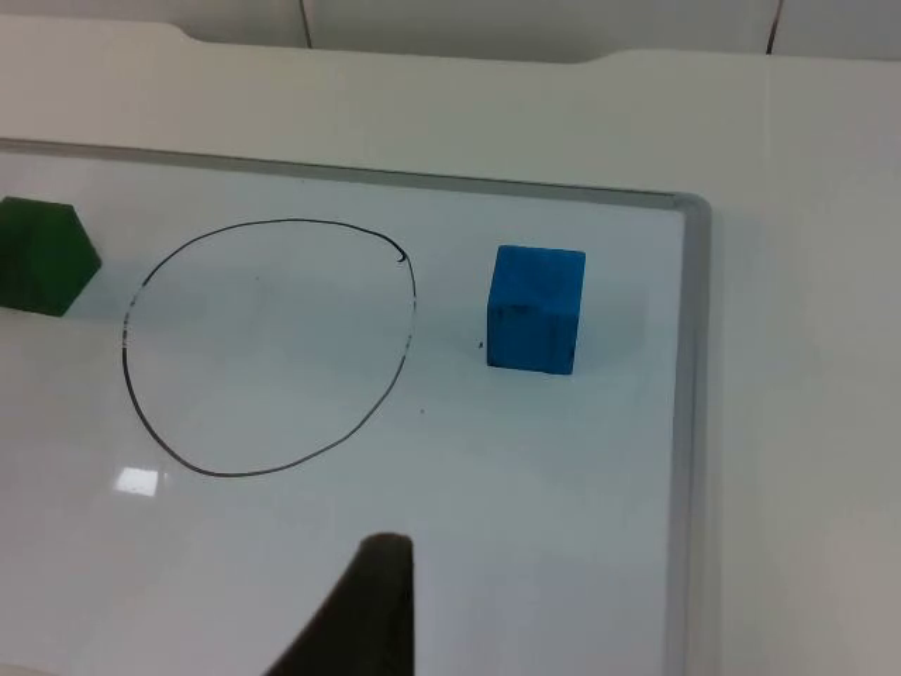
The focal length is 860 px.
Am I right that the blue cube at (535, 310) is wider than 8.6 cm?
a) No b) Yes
a
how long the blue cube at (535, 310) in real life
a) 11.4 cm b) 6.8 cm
b
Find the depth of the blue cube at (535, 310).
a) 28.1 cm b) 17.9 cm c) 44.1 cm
c
